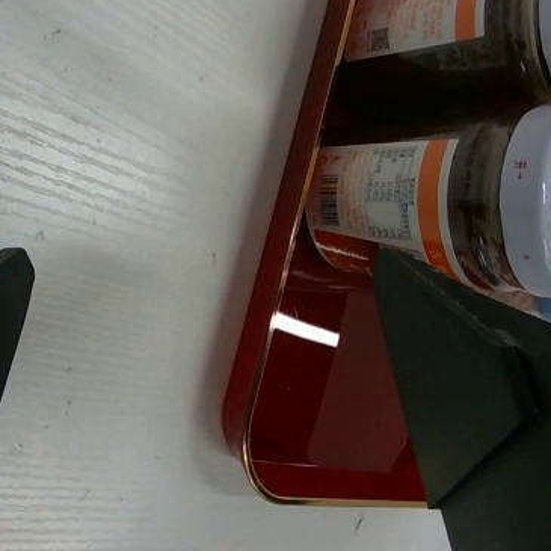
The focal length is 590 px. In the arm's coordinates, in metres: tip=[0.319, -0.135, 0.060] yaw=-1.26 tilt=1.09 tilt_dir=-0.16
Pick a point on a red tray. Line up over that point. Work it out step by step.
Red tray: pixel (314, 429)
Spot straight below the gripper: (104, 254)
Error right in the picture ≈ 0.101 m
Error up in the picture ≈ -0.079 m
Picture right, in the arm's axes = (cos(yaw), sin(yaw)) = (cos(-1.26), sin(-1.26)) = (0.306, -0.952)
Picture up, in the arm's axes = (-sin(yaw), cos(yaw)) = (0.952, 0.306)
Move = error right · picture right + error up · picture up = 0.101 · (0.306, -0.952) + (-0.079) · (0.952, 0.306) = (-0.044, -0.120) m
Goal = tip + move = (0.319, -0.135) + (-0.044, -0.120) = (0.275, -0.255) m
Distance to move = √((-0.044)² + (-0.120)²) = 0.128 m
Lined up already (within 0.02 m)? 0.128 ≥ 0.02, so no
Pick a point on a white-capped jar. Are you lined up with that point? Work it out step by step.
White-capped jar: pixel (503, 203)
Spot straight below the gripper: (104, 254)
Error right in the picture ≈ 0.083 m
Error up in the picture ≈ 0.015 m
Picture right, in the arm's axes = (cos(yaw), sin(yaw)) = (cos(-1.26), sin(-1.26)) = (0.306, -0.952)
Picture up, in the arm's axes = (-sin(yaw), cos(yaw)) = (0.952, 0.306)
Move = error right · picture right + error up · picture up = 0.083 · (0.306, -0.952) + 0.015 · (0.952, 0.306) = (0.040, -0.074) m
Goal = tip + move = (0.319, -0.135) + (0.040, -0.074) = (0.359, -0.209) m
Distance to move = √(0.040² + (-0.074)²) = 0.084 m
Lined up (within 0.02 m)? 0.084 ≥ 0.02, so no
